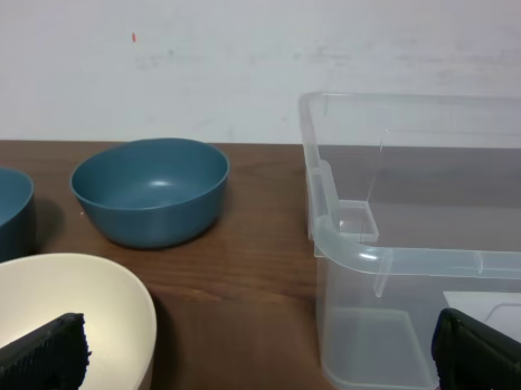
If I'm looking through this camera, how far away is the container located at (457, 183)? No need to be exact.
17 inches

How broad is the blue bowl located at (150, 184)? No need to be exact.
6 inches

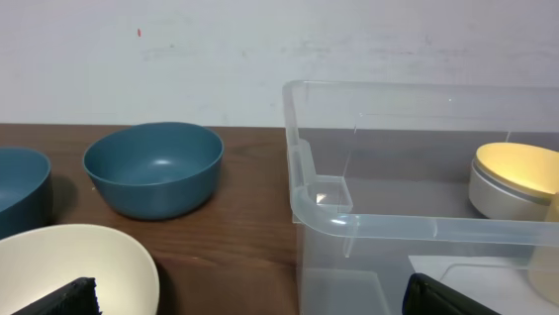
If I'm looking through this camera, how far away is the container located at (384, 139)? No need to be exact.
16 inches

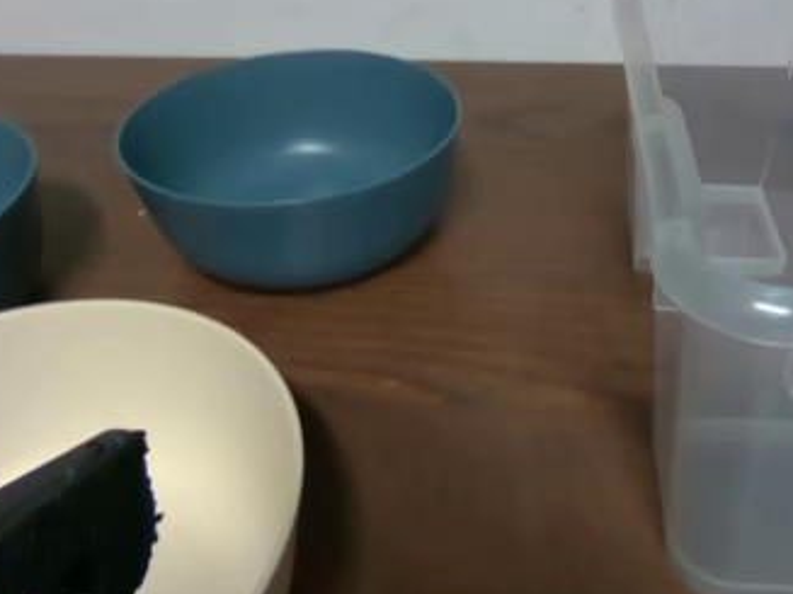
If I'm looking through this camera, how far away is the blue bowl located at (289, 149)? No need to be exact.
18 inches

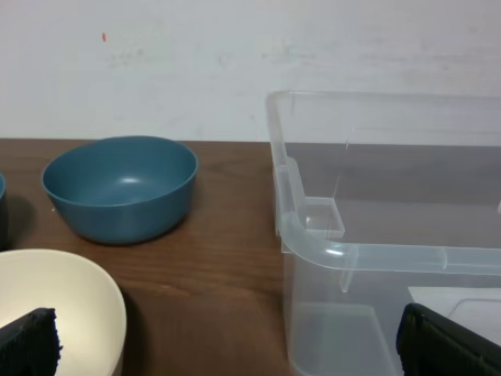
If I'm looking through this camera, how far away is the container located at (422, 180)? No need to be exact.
17 inches

